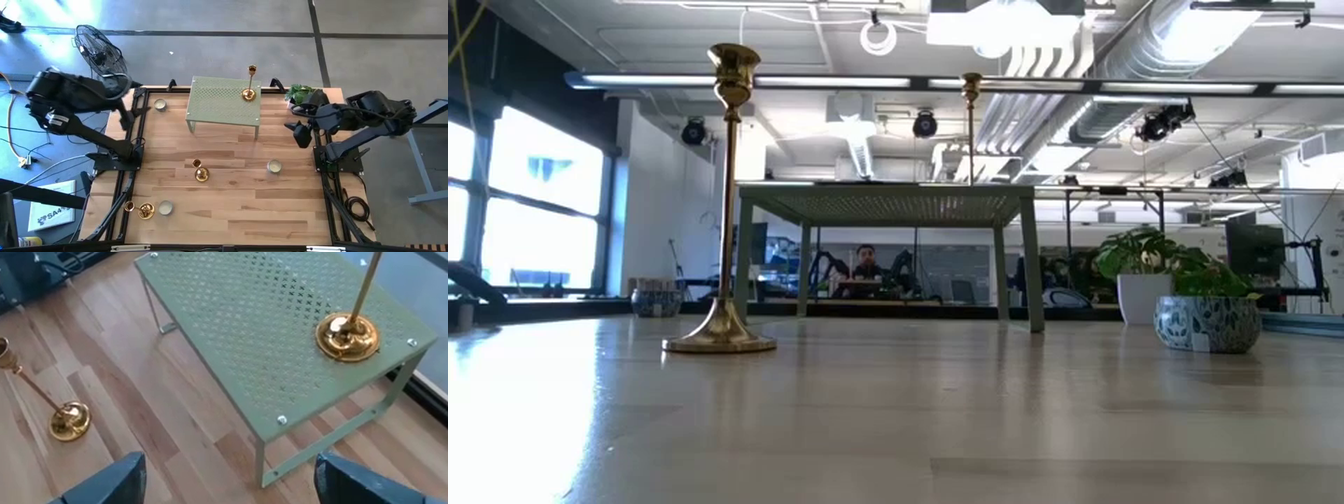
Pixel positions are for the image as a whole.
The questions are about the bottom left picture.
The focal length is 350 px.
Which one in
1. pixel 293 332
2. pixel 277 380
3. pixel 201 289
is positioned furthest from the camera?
pixel 201 289

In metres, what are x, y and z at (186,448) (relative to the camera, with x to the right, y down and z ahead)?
(-0.055, 0.104, 0.502)

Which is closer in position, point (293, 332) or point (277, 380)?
point (277, 380)

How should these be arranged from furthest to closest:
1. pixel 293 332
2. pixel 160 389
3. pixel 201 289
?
pixel 160 389 > pixel 201 289 > pixel 293 332

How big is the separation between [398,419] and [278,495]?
208 mm

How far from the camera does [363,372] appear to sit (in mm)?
378

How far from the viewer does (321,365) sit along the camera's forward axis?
0.386m

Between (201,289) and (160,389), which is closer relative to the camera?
(201,289)

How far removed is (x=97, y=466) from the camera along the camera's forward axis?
0.494m

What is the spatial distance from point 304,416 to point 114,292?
48.5cm

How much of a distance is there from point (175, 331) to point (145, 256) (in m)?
0.154

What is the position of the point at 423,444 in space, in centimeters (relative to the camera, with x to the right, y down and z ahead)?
(27.3, 9.2, 48.6)

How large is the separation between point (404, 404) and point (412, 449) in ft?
0.231

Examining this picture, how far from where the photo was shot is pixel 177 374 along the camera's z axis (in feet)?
1.879

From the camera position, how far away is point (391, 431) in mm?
499

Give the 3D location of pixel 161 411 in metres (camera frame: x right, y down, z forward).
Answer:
(-0.097, 0.053, 0.538)

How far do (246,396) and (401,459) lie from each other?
25.7 cm

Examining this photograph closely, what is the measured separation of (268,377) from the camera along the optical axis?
381mm

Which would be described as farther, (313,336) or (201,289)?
(201,289)

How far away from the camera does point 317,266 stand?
18.19 inches

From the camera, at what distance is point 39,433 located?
0.528m

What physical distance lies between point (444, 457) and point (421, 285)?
5.052 ft

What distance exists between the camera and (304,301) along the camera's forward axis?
43.5cm
